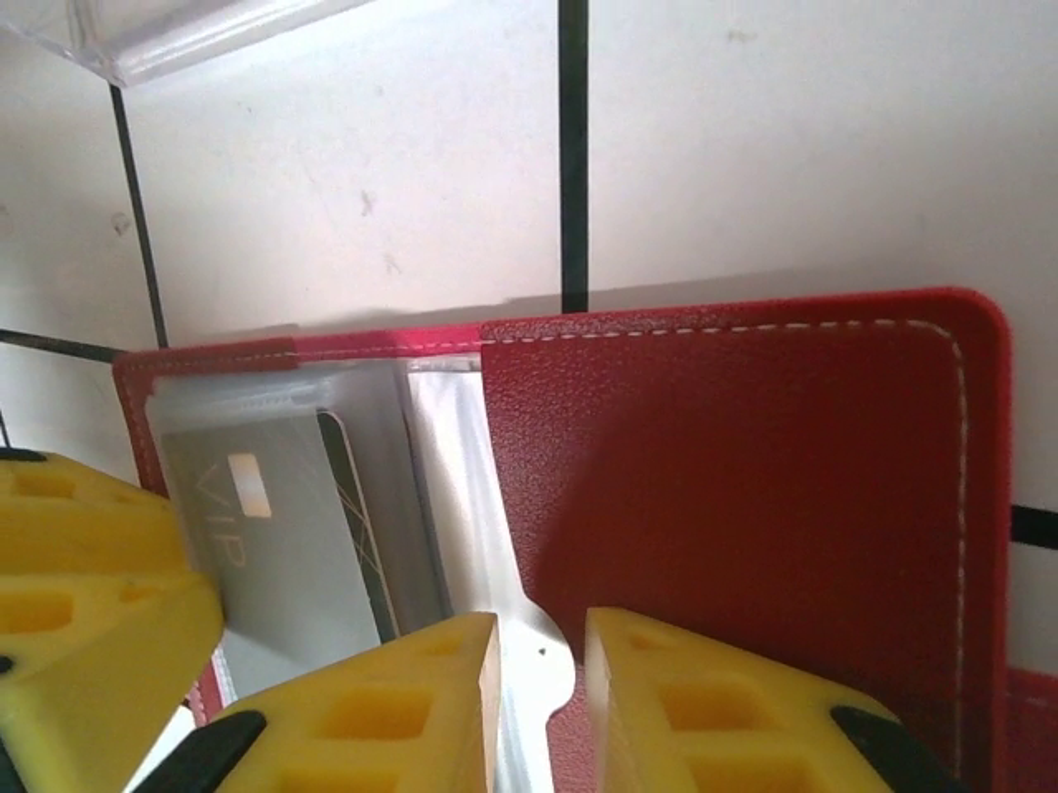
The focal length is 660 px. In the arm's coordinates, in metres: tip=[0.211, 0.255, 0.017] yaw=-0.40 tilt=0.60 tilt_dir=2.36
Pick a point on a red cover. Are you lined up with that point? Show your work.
Red cover: pixel (769, 478)
Where the gripper would land if lowered straight down: (556, 630)
Gap right in the picture ≈ 0.028 m
Gap up in the picture ≈ 0.029 m
Picture right, in the arm's axes = (cos(yaw), sin(yaw)) = (cos(-0.40), sin(-0.40)) = (0.921, -0.389)
Picture up, in the arm's axes = (-sin(yaw), cos(yaw)) = (0.389, 0.921)
Move = gap right × picture right + gap up × picture up = 0.028 × (0.921, -0.389) + 0.029 × (0.389, 0.921) = (0.037, 0.016) m
Goal = tip + move = (0.211, 0.255) + (0.037, 0.016) = (0.248, 0.271) m
Length of the move = √(0.037² + 0.016²) = 0.040 m
Lined up (within 0.02 m)? 0.040 ≥ 0.02, so no
